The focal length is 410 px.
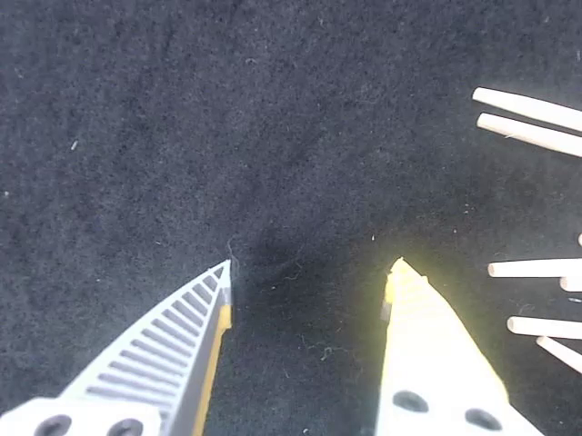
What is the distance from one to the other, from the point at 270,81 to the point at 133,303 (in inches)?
3.26

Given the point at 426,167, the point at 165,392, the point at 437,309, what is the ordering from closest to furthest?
the point at 165,392 → the point at 437,309 → the point at 426,167

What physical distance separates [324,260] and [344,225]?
13 millimetres

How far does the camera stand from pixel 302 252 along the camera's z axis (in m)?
0.133

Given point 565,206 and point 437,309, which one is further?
point 565,206

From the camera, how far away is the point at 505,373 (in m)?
0.139

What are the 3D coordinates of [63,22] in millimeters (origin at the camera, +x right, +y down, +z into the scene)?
(-65, -57, 124)

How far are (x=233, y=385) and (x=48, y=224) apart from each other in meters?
0.078

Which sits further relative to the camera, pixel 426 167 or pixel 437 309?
pixel 426 167

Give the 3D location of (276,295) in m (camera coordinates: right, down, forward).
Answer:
(-0.001, 0.027, 0.134)

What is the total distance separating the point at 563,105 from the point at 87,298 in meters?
0.163

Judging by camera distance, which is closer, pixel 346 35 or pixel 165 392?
pixel 165 392

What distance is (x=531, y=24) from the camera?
0.128 m

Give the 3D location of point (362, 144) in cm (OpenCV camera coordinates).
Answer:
(2.6, -2.1, 13.0)

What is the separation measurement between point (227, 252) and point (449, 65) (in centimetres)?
9.1

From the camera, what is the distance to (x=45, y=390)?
135 mm

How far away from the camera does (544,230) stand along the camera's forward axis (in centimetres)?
13.4

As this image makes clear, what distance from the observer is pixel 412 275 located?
11.9 centimetres

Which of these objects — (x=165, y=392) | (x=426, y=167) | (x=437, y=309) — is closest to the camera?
(x=165, y=392)

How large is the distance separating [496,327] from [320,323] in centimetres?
5.8

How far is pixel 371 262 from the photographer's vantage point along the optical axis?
13.4 centimetres

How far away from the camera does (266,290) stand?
134 mm

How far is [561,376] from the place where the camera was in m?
0.139
